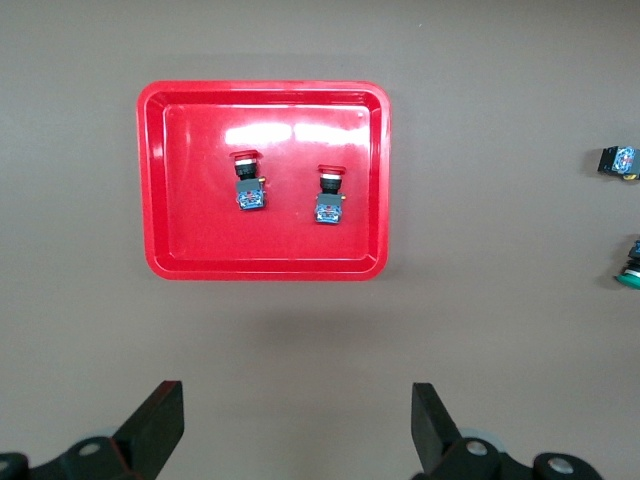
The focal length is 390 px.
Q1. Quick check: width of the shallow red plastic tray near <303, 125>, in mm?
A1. About 330 millimetres

